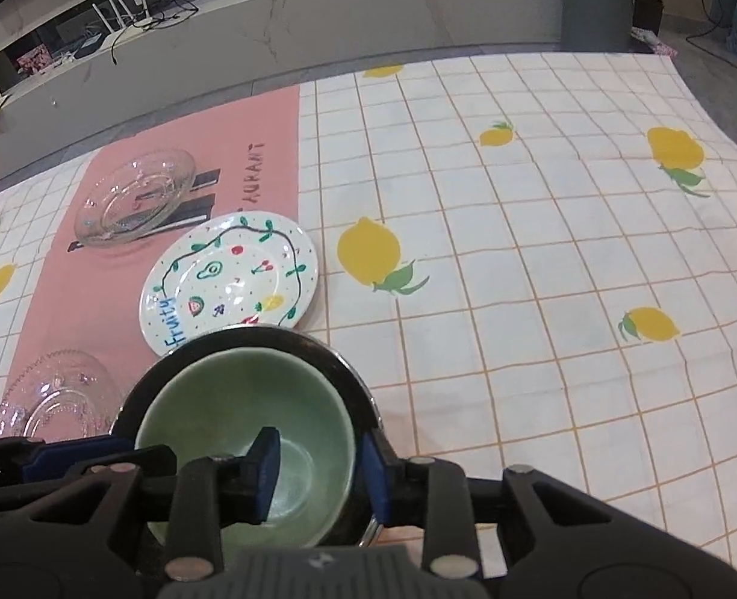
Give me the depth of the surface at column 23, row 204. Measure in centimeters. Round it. about 50cm
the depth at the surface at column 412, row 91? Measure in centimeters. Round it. about 48cm
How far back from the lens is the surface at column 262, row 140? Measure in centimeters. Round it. about 46cm
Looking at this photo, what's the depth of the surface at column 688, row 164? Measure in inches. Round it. about 15in
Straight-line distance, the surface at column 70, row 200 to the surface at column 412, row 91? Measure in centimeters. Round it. about 44cm
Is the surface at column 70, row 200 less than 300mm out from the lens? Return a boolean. false
